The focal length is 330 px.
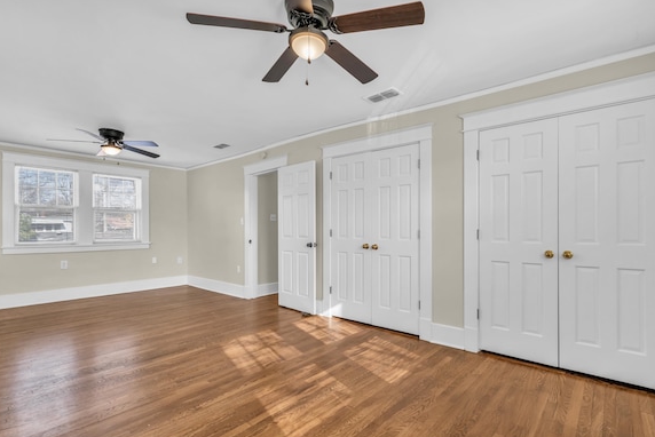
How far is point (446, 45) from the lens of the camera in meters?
2.38

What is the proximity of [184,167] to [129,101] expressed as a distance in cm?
370

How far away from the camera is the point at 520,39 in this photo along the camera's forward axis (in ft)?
7.53

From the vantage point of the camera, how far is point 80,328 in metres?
4.03

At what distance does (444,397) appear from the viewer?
7.65 feet

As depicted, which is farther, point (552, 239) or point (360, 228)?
point (360, 228)

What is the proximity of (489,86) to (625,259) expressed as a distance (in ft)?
5.88

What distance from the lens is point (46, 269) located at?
542 cm

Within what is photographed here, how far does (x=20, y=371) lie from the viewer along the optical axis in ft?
9.39

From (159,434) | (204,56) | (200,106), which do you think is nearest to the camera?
(159,434)

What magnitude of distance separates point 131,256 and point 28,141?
2390mm

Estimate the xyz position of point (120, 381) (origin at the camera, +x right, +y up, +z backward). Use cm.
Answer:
(-162, -128, -265)

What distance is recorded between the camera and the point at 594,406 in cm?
218

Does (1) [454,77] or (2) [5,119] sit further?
(2) [5,119]

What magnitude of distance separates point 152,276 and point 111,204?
155 cm

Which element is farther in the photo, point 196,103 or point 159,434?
point 196,103

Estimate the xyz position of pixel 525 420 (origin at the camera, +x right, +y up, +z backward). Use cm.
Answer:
(123, -126, -204)

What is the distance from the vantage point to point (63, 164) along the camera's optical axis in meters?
5.58

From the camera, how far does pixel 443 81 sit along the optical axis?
9.69 ft

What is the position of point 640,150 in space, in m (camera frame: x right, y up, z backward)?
(2.29, 0.50, -2.39)

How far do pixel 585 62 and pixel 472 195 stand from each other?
133cm

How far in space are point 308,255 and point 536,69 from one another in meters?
3.25

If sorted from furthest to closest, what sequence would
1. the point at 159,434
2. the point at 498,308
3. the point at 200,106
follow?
the point at 200,106 → the point at 498,308 → the point at 159,434
